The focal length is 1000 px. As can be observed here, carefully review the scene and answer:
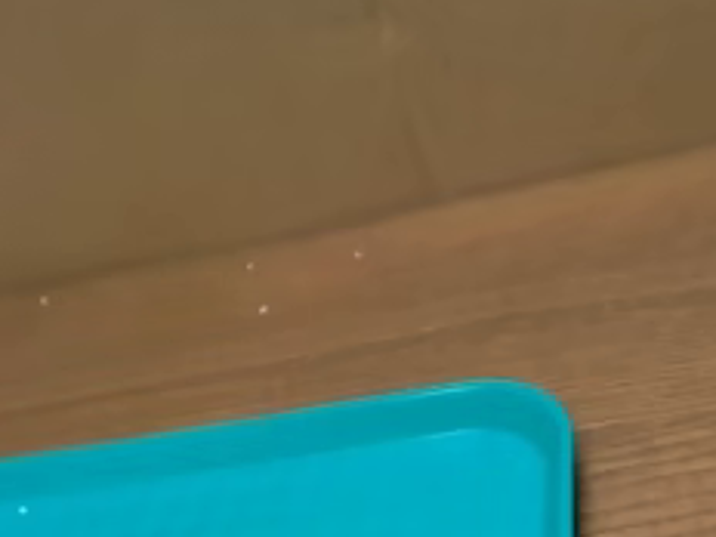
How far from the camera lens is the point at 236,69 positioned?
63.4 centimetres

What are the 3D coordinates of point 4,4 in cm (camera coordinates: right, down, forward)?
(-22.0, -16.6, 64.4)

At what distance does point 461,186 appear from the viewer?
64.3 cm

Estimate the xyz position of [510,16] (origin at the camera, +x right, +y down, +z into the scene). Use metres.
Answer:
(0.091, -0.148, 0.580)

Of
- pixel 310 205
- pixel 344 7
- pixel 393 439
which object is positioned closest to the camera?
pixel 393 439

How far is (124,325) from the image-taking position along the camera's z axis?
0.645 m

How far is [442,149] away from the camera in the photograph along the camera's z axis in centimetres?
63.2

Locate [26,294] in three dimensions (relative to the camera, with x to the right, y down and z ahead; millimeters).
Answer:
(-237, 18, 747)

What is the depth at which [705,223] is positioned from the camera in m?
0.514

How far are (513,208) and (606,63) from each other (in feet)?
0.337

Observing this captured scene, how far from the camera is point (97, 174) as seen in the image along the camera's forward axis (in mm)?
695

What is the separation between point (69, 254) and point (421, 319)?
320mm

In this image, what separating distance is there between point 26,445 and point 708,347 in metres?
0.354

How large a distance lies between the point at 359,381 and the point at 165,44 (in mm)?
270

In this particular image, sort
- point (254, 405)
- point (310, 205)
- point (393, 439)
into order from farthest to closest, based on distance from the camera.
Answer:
1. point (310, 205)
2. point (254, 405)
3. point (393, 439)

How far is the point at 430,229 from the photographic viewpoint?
24.32 inches

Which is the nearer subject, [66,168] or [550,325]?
[550,325]

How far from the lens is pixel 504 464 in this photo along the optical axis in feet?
1.312

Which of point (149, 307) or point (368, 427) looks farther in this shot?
point (149, 307)

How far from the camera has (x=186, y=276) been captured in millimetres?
678

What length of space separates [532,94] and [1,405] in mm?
362

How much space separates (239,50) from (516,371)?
290 mm

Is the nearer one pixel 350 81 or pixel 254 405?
pixel 254 405
